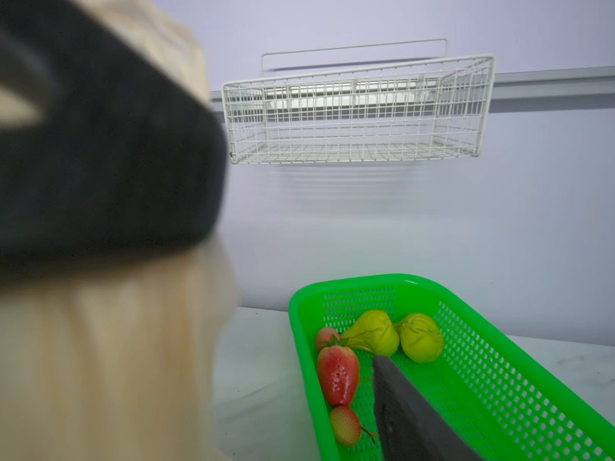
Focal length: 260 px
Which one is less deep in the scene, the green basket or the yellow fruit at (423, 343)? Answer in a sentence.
Comparing the green basket with the yellow fruit at (423, 343), the nearer to the camera is the green basket.
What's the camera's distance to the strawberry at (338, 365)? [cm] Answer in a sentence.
In camera coordinates, the strawberry at (338, 365) has a depth of 35.7 centimetres.
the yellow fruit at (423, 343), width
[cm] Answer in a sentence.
Edge to edge, the yellow fruit at (423, 343) spans 6.2 centimetres.
